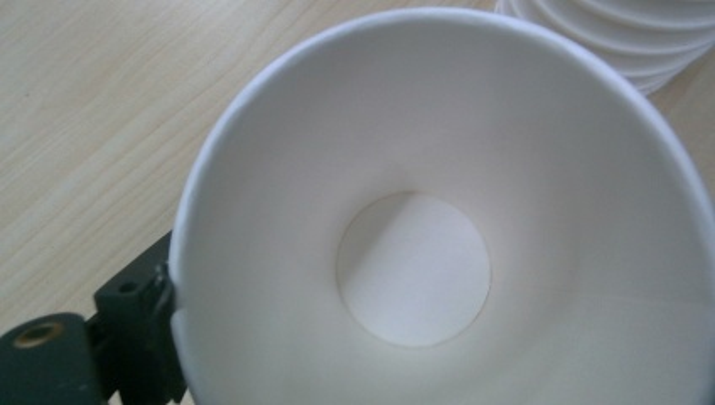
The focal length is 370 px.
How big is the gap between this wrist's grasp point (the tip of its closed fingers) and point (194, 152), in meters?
0.113

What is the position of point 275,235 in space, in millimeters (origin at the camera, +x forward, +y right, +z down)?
(86, -19, 8)

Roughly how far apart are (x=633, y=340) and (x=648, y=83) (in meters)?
0.136

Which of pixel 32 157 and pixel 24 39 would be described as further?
pixel 24 39

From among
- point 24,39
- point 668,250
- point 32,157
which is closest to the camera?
point 668,250

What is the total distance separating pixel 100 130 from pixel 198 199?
15.8cm

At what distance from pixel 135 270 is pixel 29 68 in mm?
208

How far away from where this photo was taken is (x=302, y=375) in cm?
8.2

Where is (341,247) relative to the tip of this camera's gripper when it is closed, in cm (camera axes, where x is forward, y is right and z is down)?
(0.7, -1.5, 0.7)

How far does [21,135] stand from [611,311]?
25.3 cm

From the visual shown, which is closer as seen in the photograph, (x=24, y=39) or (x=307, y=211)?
(x=307, y=211)

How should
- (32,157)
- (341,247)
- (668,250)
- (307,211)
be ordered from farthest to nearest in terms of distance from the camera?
(32,157)
(341,247)
(307,211)
(668,250)

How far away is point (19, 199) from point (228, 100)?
110 mm

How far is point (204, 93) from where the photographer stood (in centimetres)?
18.5

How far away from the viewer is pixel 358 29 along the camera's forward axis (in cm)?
6.4

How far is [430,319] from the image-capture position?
11.1cm

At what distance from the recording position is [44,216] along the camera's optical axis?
171 millimetres

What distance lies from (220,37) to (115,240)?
4.54 inches

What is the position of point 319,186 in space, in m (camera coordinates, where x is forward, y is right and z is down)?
(0.093, -0.010, -0.004)

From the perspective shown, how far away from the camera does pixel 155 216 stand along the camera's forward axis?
0.168 metres

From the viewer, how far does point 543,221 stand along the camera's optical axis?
0.087m

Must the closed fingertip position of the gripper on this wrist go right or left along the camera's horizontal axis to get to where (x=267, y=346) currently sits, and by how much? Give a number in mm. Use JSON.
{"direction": "left", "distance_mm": 29}

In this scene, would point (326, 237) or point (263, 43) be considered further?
point (263, 43)

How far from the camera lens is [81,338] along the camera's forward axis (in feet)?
0.181

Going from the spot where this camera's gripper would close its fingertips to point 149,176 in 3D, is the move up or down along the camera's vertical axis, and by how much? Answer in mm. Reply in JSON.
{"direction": "up", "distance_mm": 20}

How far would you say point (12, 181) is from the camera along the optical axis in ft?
0.579

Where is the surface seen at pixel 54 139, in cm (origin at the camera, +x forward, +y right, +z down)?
(18.2, -15.2, -3.2)
